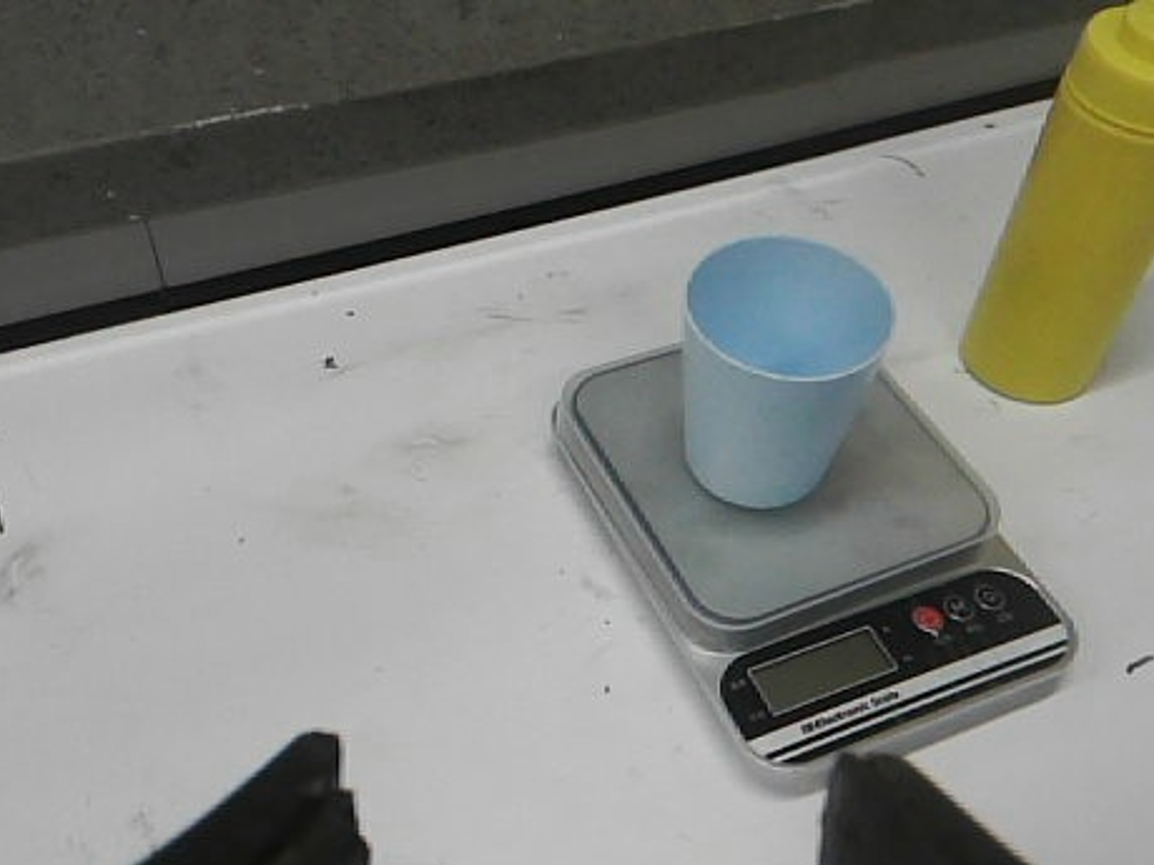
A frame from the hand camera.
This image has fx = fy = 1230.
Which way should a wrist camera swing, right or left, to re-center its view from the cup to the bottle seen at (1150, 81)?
right
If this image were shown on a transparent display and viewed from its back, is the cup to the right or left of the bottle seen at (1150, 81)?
right
